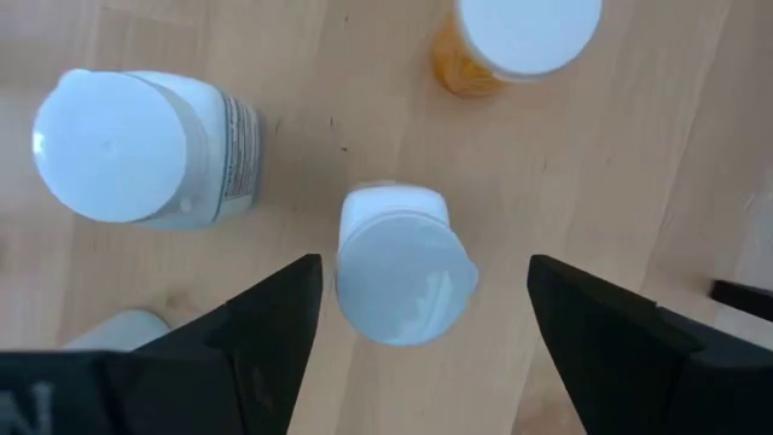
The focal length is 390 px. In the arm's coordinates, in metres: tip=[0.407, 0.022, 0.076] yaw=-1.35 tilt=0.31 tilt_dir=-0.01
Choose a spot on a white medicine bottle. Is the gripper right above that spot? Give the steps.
White medicine bottle: pixel (399, 278)
Where the gripper would land: (423, 284)
Error right in the picture ≈ -0.007 m
Error up in the picture ≈ 0.003 m
Picture right, in the arm's axes = (cos(yaw), sin(yaw)) = (cos(-1.35), sin(-1.35)) = (0.219, -0.976)
Picture up, in the arm's axes = (-sin(yaw), cos(yaw)) = (0.976, 0.219)
Move = error right · picture right + error up · picture up = -0.007 · (0.219, -0.976) + 0.003 · (0.976, 0.219) = (0.001, 0.007) m
Target = tip + move = (0.407, 0.022) + (0.001, 0.007) = (0.408, 0.029) m
Length of the move = √(0.001² + 0.007²) = 0.007 m
Lined up (within 0.02 m)? 0.007 < 0.02, so yes
